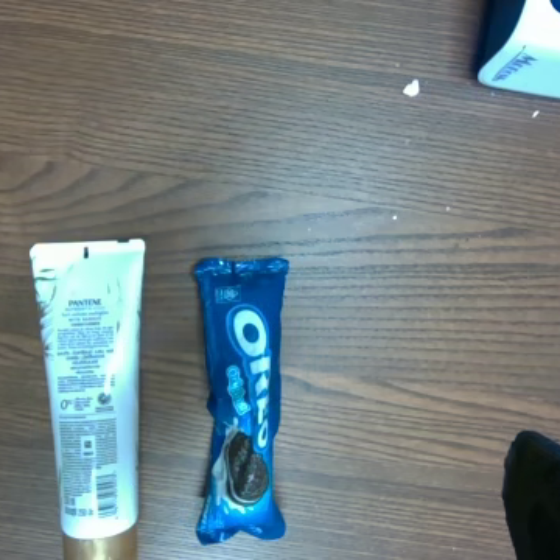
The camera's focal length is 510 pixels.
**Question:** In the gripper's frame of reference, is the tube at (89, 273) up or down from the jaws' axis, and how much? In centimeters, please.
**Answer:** 7.1 down

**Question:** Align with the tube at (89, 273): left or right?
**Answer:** left

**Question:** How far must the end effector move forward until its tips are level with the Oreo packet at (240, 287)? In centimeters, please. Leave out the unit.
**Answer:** 22.2

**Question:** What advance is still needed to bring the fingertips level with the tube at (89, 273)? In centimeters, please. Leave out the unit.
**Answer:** 23.5

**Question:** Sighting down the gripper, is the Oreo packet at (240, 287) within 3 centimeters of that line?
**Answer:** Nope

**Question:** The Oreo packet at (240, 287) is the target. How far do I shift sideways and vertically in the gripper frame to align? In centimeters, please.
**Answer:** 0.5 to the right and 7.5 down

